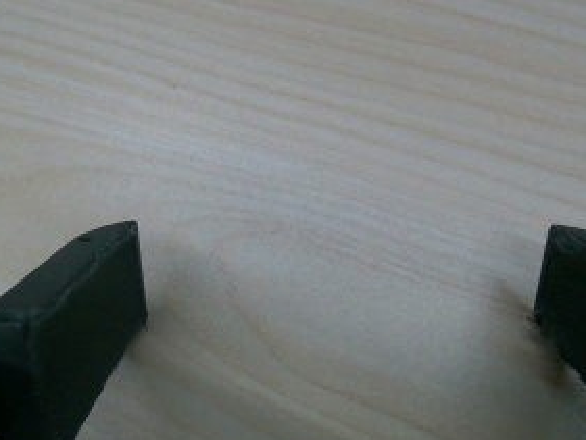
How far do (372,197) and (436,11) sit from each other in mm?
74

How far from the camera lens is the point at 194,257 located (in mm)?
107

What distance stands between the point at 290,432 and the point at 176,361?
0.028 meters

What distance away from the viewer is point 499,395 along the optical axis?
0.093 m

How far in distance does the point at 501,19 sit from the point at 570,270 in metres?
0.101

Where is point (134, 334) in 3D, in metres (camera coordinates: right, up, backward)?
(-0.034, -0.025, -0.098)

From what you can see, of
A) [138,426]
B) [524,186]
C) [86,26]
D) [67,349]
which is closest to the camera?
[67,349]

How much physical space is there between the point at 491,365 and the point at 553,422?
0.050 ft

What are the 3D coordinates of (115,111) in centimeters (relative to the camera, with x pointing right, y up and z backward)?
(-5.0, 3.1, -12.7)

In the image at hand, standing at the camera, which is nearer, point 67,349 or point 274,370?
point 67,349

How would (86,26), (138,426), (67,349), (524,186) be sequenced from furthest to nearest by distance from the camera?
(86,26) → (524,186) → (138,426) → (67,349)

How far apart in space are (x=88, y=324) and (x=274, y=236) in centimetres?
5.0

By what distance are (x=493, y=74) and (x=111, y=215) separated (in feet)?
0.374

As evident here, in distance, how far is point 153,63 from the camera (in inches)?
5.35

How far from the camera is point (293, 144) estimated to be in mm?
122

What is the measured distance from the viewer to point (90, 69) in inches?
5.31

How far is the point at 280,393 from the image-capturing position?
3.69 inches

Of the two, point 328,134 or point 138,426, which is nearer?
point 138,426

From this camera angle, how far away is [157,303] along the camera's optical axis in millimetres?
102

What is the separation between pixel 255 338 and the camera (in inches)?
3.88

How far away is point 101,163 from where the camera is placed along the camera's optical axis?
0.119 metres

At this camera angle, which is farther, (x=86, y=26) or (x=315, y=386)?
(x=86, y=26)

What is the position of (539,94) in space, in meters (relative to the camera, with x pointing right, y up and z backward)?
(0.071, 0.036, -0.129)
